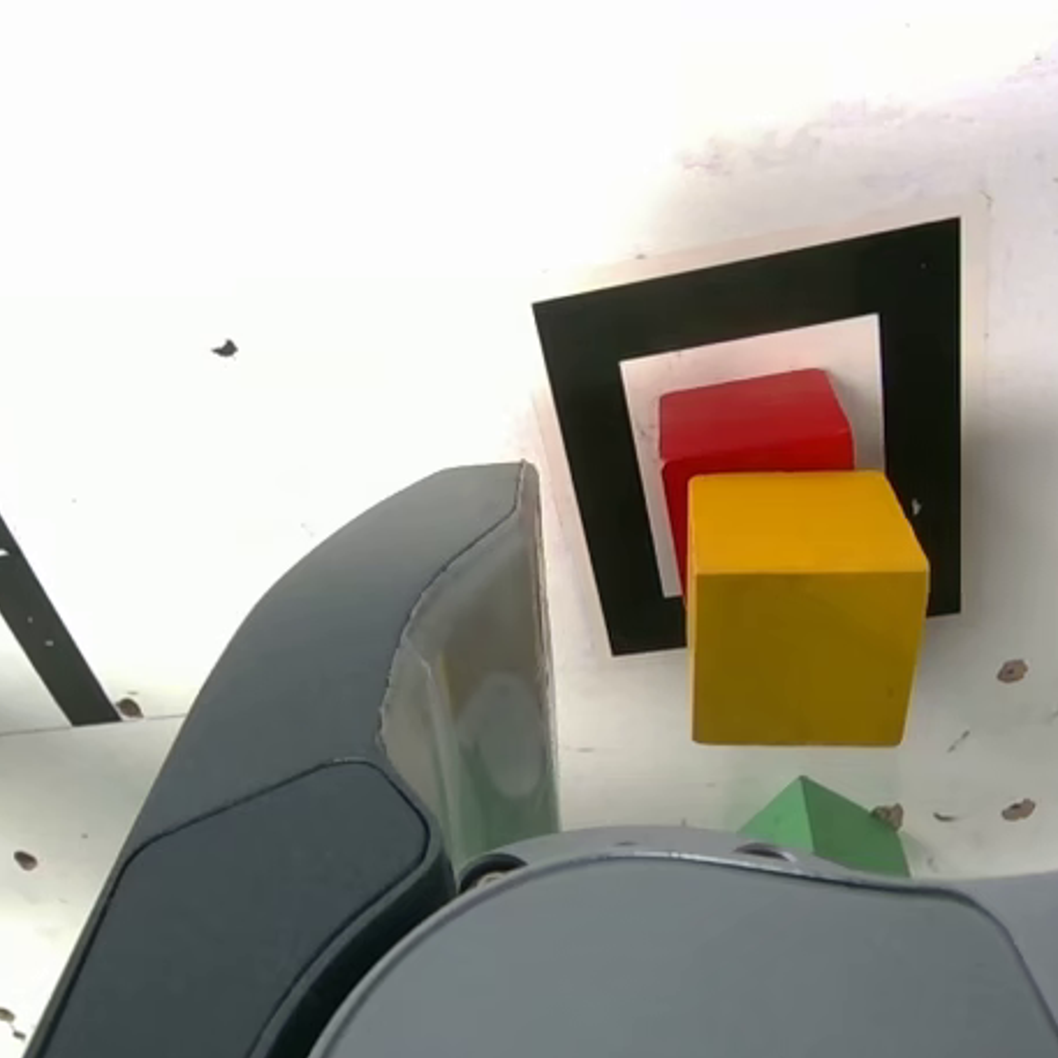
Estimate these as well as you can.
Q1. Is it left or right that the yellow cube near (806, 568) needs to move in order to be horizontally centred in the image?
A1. left

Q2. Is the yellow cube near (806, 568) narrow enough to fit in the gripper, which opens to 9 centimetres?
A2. yes

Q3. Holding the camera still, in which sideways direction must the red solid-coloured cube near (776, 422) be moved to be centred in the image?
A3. left

